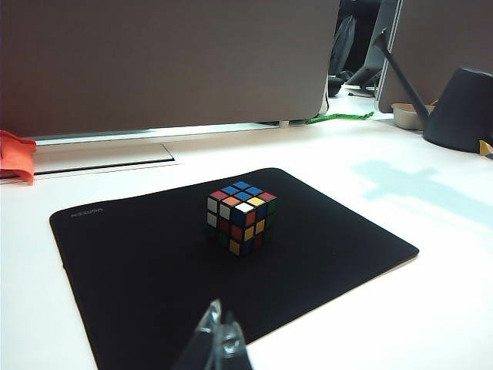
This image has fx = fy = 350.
> Please estimate how far the cube seen at (240, 208) lies ahead of the gripper tips along its pointing axis. Use centimetres.
24.6 cm
